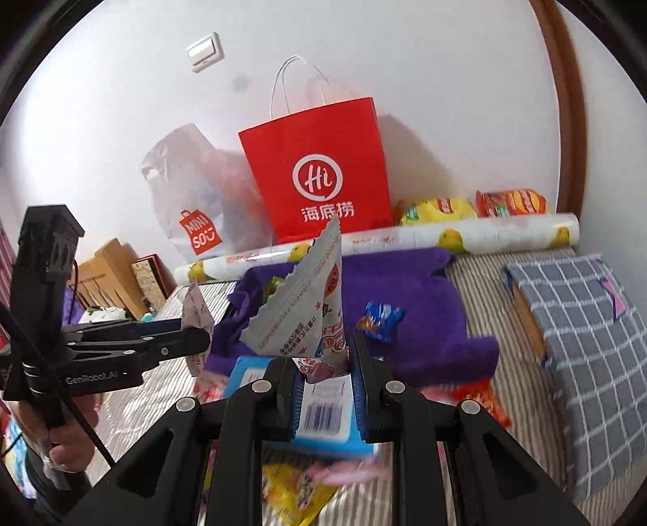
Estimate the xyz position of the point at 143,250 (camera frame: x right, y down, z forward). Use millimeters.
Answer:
(-701, -96, 750)

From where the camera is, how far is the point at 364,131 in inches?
13.12

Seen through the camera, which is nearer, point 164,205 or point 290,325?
point 290,325

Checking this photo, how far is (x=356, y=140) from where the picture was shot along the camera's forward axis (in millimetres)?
343

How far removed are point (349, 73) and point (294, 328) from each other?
1.673 feet

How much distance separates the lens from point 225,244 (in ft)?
1.55

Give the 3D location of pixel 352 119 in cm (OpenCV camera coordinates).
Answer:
(3.7, -23.7, 32.3)

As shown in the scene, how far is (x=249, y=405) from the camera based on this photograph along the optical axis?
6.5 centimetres

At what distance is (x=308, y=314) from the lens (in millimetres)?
83

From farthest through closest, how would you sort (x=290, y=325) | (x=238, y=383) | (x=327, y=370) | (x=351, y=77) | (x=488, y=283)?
(x=351, y=77) > (x=488, y=283) > (x=238, y=383) > (x=327, y=370) > (x=290, y=325)

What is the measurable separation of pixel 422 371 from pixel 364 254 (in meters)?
0.22

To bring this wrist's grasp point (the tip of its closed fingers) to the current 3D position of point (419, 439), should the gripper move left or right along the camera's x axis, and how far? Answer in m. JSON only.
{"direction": "right", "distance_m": 0.022}

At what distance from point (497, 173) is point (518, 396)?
1.537ft

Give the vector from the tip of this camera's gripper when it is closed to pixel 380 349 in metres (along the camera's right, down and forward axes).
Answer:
(0.060, 0.051, 0.153)

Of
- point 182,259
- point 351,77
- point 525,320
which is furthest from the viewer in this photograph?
point 182,259

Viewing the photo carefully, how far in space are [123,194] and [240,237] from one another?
0.58 meters

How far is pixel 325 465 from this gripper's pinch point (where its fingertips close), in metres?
0.13

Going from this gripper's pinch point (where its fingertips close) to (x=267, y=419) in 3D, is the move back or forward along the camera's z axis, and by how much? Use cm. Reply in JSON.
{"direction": "back", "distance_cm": 6.3}

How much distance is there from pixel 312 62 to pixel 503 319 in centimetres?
56.1

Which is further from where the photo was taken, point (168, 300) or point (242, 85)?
point (168, 300)

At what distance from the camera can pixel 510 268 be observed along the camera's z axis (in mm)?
287

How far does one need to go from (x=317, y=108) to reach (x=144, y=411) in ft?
1.78

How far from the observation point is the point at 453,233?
14.10 inches

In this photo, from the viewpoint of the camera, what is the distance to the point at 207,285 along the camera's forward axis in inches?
20.23

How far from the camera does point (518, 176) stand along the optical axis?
418mm

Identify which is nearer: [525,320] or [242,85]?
[525,320]

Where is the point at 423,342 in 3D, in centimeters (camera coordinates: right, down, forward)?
(11.2, 7.9, 27.2)
